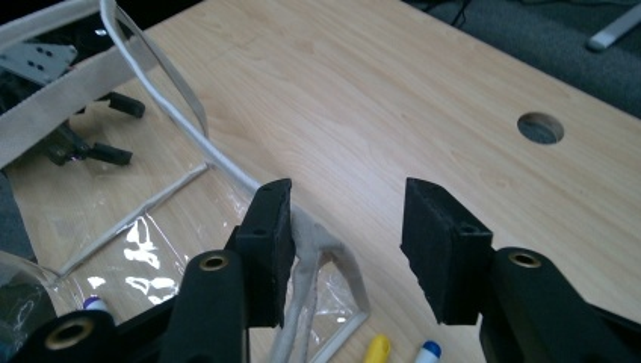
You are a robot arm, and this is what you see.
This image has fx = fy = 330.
**camera to the spot at [359, 230] distance pls
(in cm)**
roughly 32.9 cm

**So how far away from us is the spot at [20, 201] in this picture (cm)?**
roughly 38.0 cm

**Checking: how far is the spot at [254, 85] from the spot at [552, 165] (cm)?**
roughly 37.3 cm

**Which of the spot at [419, 85] and the spot at [552, 165] is at the front, depth-wise?**
the spot at [552, 165]

**Please tell me the depth of the spot at [89, 121] as seen from the camera. (in cm)**
roughly 44.3 cm

**How far is the spot at [254, 85] from me, looking through this camera (cm)?**
roughly 45.3 cm

**What's the distance to the spot at [23, 182] from the camera position (cm)?**
roughly 39.6 cm

